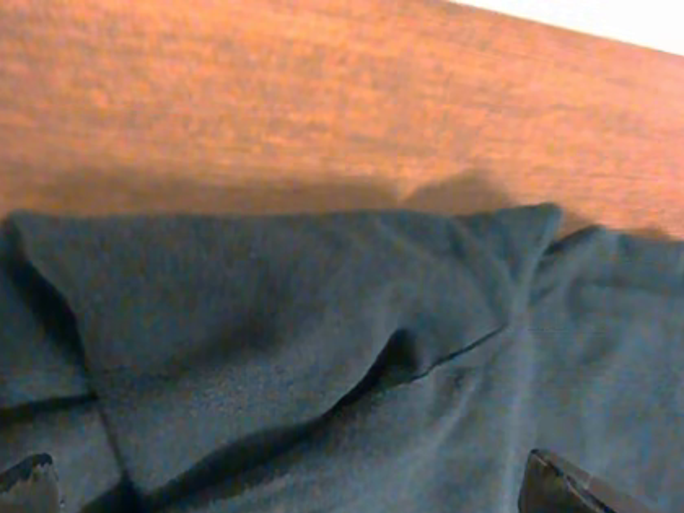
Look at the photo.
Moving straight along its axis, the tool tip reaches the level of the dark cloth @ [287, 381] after 3.5 cm.
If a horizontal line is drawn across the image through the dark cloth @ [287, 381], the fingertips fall below it.
